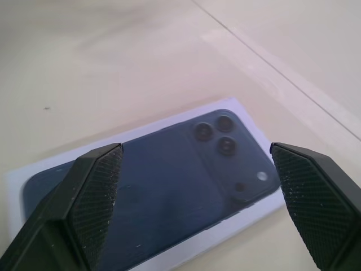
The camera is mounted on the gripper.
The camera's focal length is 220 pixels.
* **the surface at (298, 98)-the surface at (308, 182) closer to camera:** the surface at (308, 182)
* **depth margin the surface at (208, 176) over the surface at (98, 217):** 0.09 m
* **the surface at (223, 217) depth from viewpoint:** 0.15 m
* **closer one (the surface at (255, 53), the surface at (244, 131)):** the surface at (244, 131)
